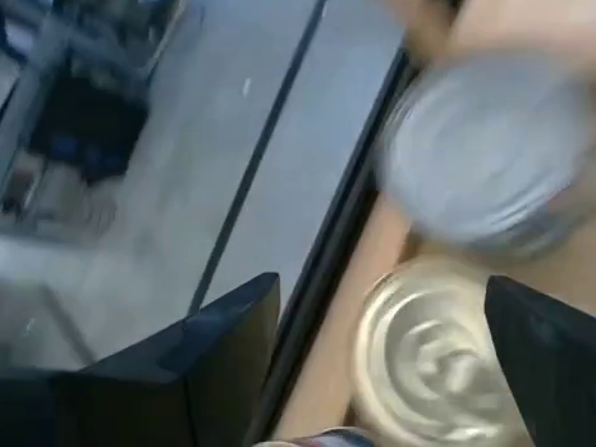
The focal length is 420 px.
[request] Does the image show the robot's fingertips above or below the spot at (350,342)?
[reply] above
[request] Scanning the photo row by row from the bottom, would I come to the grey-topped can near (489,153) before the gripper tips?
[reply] no
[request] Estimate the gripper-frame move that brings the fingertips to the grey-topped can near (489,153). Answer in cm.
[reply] right 4.5, up 2.5 and forward 6.4
